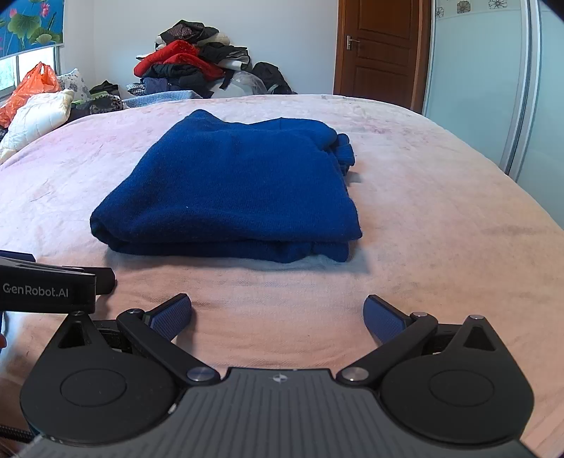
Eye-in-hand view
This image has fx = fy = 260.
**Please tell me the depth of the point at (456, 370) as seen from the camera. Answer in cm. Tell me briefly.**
From the lens, the point at (456, 370) is about 5.0 centimeters away.

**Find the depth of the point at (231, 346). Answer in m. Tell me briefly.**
The distance from the camera to the point at (231, 346) is 0.127 meters.

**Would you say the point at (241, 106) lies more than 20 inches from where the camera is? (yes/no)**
yes

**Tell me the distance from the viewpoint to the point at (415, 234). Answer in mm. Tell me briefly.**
Along the camera's viewing axis, the point at (415, 234) is 196 millimeters out.

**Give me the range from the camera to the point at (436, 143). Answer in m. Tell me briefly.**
Looking through the camera, the point at (436, 143) is about 0.405 meters away.

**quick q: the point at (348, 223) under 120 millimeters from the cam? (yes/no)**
no

